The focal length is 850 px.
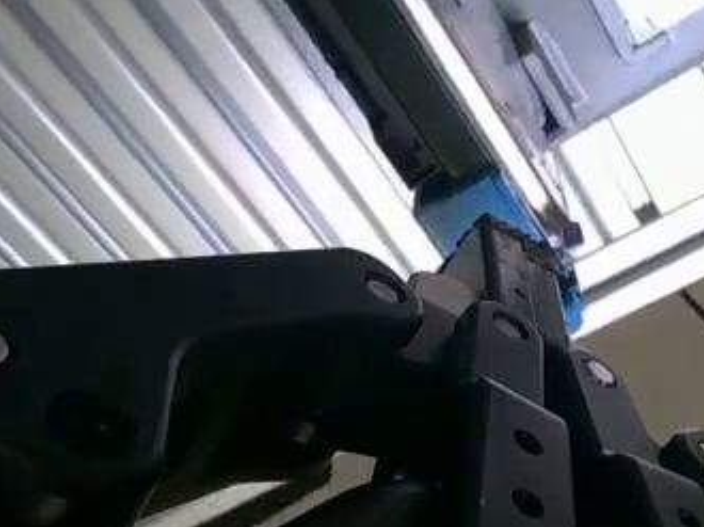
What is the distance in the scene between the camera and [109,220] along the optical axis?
0.364m

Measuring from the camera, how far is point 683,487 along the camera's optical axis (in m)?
0.094

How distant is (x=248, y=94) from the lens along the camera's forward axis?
1.080 ft

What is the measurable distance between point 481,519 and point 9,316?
47 mm

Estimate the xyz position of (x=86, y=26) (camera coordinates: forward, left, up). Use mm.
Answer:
(324, 94, 85)

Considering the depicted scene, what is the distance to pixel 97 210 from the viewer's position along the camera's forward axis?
0.363 metres

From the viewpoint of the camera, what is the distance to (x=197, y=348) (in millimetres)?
91

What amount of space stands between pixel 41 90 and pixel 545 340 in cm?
26.8

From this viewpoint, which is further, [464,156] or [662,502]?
[464,156]

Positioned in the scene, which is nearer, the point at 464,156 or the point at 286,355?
the point at 286,355

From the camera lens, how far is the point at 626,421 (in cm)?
11.4

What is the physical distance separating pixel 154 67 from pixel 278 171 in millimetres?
59

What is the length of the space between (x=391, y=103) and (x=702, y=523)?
0.102 meters

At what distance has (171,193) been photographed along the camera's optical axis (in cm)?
35.6

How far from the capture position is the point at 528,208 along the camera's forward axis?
0.173m

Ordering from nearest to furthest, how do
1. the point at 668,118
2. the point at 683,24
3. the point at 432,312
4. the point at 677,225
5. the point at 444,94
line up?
1. the point at 432,312
2. the point at 444,94
3. the point at 683,24
4. the point at 668,118
5. the point at 677,225

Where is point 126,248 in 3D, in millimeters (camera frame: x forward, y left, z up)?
(371, 93, 6)

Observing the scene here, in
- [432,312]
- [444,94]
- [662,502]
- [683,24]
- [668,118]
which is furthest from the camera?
[668,118]

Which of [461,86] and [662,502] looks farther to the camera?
[461,86]

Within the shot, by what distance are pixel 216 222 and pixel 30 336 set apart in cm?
28.0

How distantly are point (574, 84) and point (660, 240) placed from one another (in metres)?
0.081

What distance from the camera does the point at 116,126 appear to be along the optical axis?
0.343 m

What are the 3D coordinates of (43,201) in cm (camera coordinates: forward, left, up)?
(36.3, 12.3, 2.5)
